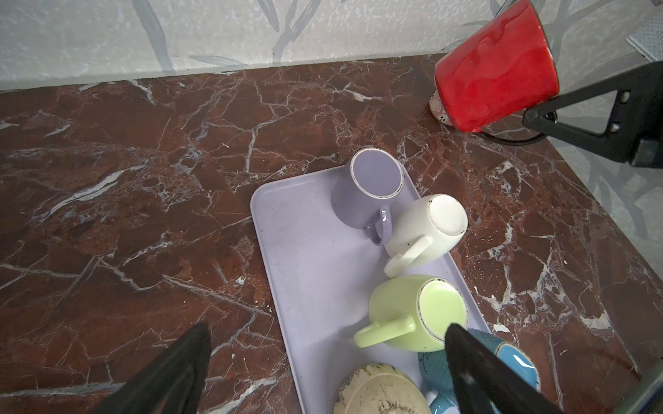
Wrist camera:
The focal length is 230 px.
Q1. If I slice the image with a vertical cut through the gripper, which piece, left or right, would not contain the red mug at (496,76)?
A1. left

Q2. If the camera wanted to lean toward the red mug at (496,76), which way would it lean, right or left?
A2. right

